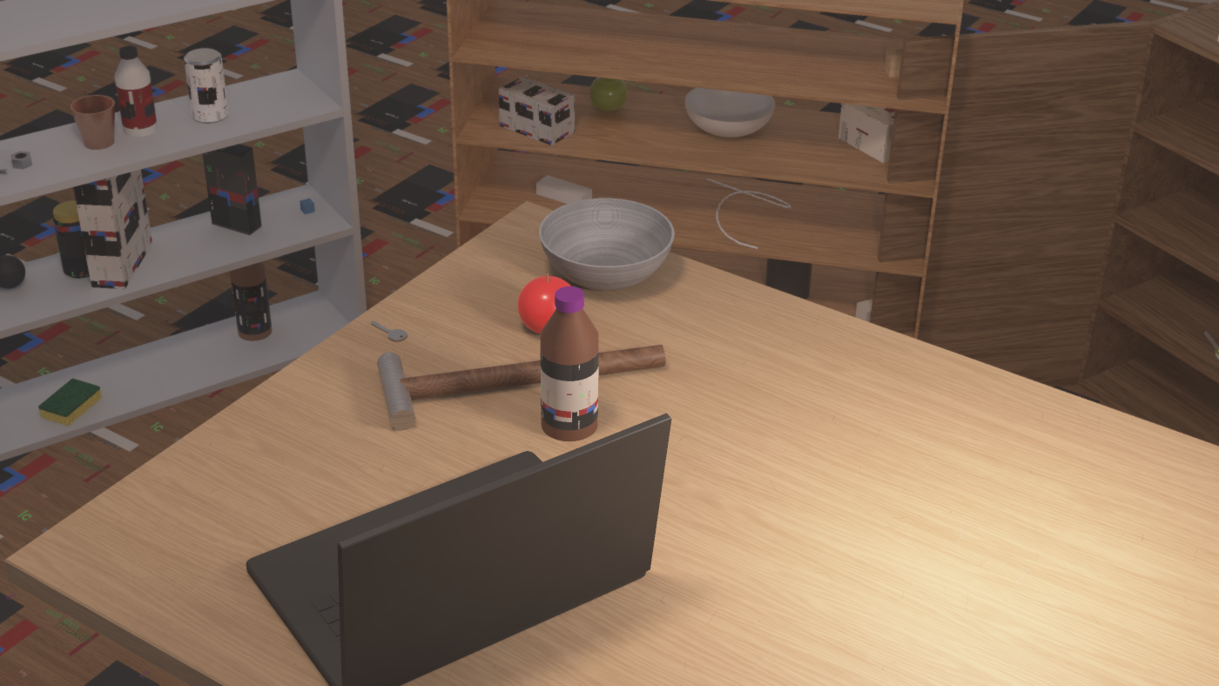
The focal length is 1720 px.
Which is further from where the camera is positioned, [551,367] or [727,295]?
[727,295]

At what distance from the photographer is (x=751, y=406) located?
1.874 meters

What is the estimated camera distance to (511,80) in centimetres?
336.2

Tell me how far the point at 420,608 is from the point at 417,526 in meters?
0.104

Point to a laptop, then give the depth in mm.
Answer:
[469, 559], 1469 mm

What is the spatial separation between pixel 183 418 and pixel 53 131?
58.3 centimetres

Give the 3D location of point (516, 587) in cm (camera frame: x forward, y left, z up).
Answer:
(153.3, 8.3, -21.8)

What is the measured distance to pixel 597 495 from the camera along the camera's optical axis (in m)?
1.520

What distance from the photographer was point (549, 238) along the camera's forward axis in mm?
2087

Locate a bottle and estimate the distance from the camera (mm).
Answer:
(569,369), 1765 mm

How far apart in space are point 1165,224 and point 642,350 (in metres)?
1.587

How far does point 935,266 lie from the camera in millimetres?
3163

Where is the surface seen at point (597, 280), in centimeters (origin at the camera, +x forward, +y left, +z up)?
(201.2, 1.4, 7.3)

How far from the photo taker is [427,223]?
3.879 m

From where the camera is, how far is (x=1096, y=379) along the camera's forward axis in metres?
3.386

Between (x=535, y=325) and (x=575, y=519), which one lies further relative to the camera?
(x=535, y=325)

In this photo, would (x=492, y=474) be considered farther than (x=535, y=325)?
No

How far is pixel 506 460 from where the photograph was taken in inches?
69.74

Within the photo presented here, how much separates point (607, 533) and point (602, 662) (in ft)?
0.381
